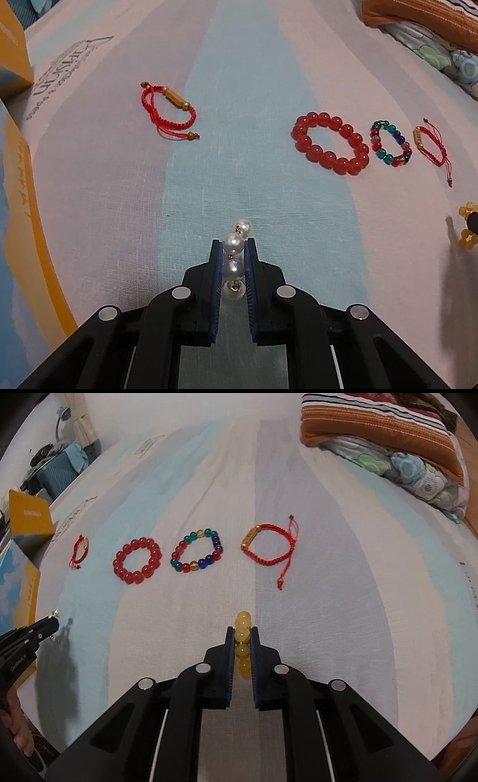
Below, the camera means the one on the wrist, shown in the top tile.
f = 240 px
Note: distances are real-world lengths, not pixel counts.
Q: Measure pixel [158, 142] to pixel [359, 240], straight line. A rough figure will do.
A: 18 cm.
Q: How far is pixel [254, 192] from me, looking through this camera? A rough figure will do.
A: 18 cm.
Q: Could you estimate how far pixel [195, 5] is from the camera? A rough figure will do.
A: 45 cm.
